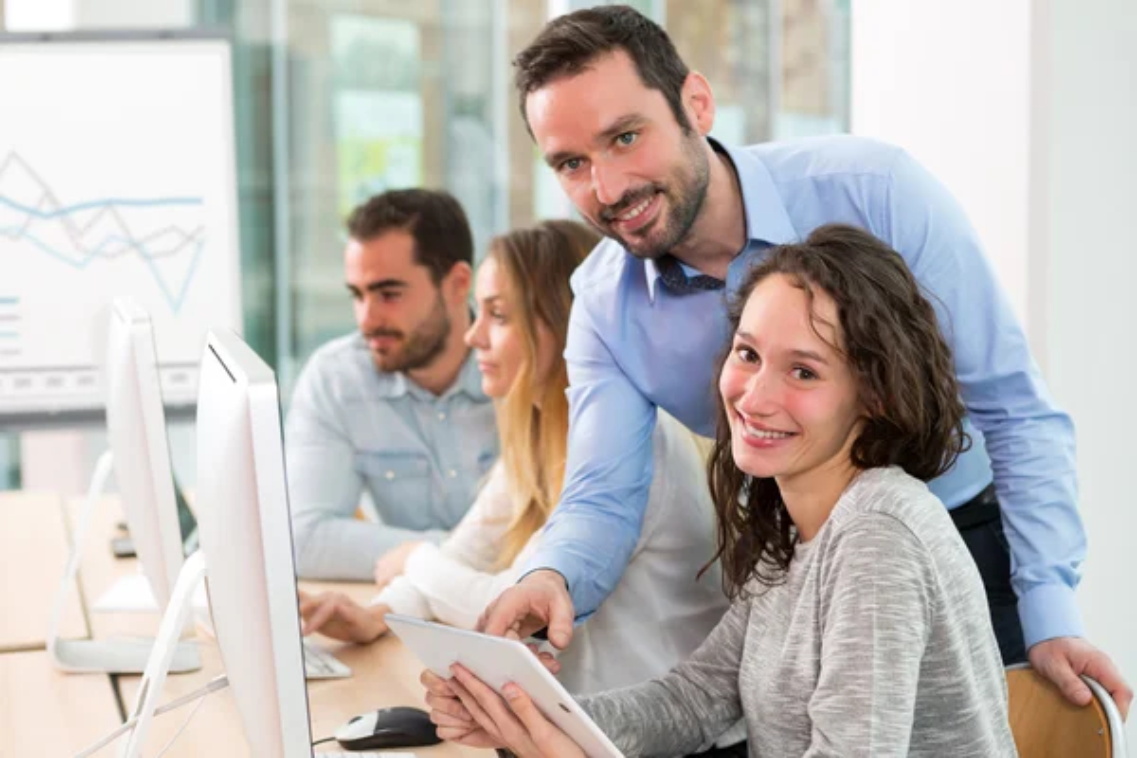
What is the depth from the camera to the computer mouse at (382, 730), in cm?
165.8
